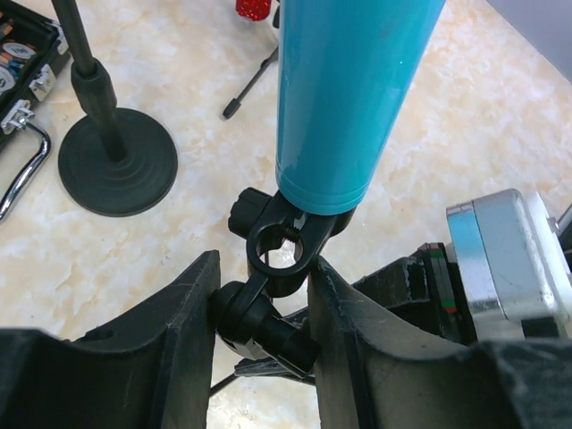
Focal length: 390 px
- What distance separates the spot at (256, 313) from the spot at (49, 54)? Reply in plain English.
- The spot at (49, 54) lies at a distance from the spot at (256, 313) of about 35.7 centimeters.
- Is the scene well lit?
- Yes, the scene is brightly and fairly evenly lit.
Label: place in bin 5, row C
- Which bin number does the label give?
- Bin 5
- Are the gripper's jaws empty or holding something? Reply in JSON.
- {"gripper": "holding something"}
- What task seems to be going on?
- Gripping a black jointed part
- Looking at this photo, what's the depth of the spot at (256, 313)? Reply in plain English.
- Seen from the camera, the spot at (256, 313) lies at a depth of 11.3 centimeters.
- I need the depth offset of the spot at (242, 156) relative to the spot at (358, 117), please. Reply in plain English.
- Subtracting the depth of the spot at (358, 117) from that of the spot at (242, 156) gives 31.1 centimeters.
